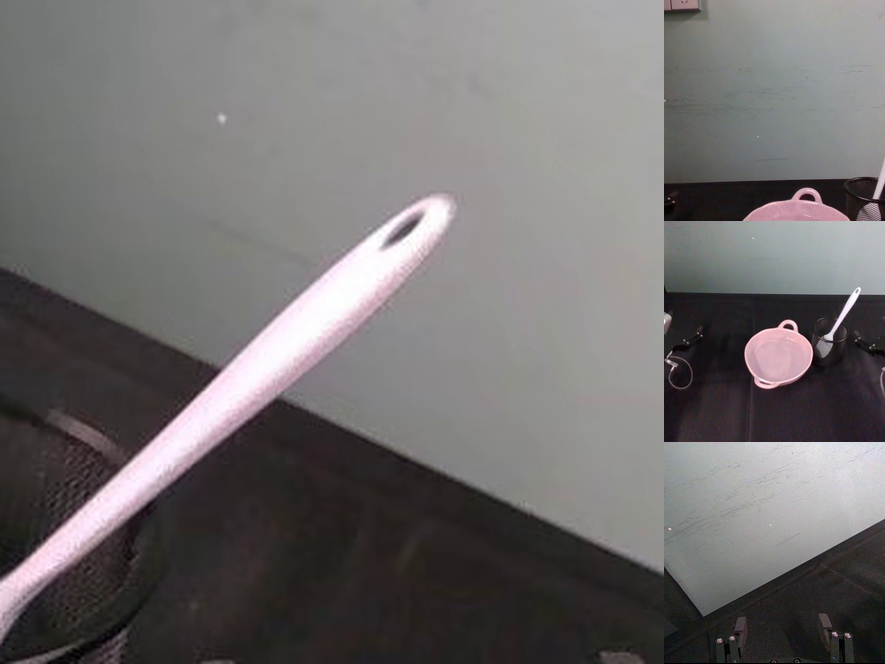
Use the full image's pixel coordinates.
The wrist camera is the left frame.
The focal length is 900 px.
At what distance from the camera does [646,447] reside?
71.9 cm

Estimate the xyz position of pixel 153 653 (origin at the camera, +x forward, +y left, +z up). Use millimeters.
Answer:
(300, 60, -109)

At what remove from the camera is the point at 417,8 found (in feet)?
2.19

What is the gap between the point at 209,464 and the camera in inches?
15.20

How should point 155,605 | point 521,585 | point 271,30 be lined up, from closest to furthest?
point 155,605 → point 521,585 → point 271,30

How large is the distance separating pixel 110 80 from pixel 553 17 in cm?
37.0

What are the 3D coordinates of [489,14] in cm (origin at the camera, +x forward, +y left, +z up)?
(65.0, -11.5, 22.9)

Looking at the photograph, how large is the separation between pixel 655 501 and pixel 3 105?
2.179ft

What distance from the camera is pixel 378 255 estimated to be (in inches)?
7.41

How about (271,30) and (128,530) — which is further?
(271,30)

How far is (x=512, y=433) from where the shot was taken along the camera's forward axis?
0.76m

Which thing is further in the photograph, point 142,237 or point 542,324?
point 142,237

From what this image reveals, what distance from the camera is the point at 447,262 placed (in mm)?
723

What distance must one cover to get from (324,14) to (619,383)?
0.37 m

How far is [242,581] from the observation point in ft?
1.10

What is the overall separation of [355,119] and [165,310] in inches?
10.05

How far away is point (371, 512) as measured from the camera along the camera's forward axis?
387 millimetres
